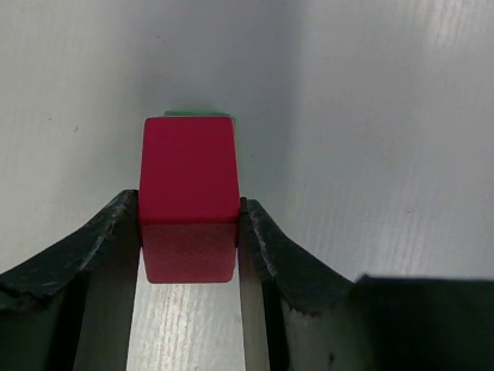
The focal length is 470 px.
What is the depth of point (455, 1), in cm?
24.8
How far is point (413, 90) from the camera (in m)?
0.25
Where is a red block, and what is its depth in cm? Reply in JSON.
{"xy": [189, 201], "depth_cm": 13.9}
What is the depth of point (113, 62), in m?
0.25
